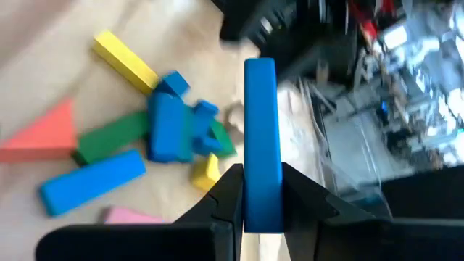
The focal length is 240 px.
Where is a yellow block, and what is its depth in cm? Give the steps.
Position in the image: (110, 48)
Edges: (118, 70), (133, 53)
Size in the image = √((133 − 118)² + (70 − 53)²) = 23 px
True size ≈ 2.5 cm
Depth = focal length × true size / size in the image = 240 × 2.5 / 23 = 26.1 cm
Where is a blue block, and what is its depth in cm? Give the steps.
Position in the image: (75, 188)
Edges: (85, 166), (99, 195)
Size in the image = √((99 − 85)² + (195 − 166)²) = 32 px
True size ≈ 2.5 cm
Depth = focal length × true size / size in the image = 240 × 2.5 / 32 = 18.8 cm
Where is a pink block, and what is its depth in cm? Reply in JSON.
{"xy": [121, 216], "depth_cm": 19.0}
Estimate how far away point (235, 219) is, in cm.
6.1
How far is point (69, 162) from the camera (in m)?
0.188
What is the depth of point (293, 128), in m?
0.534
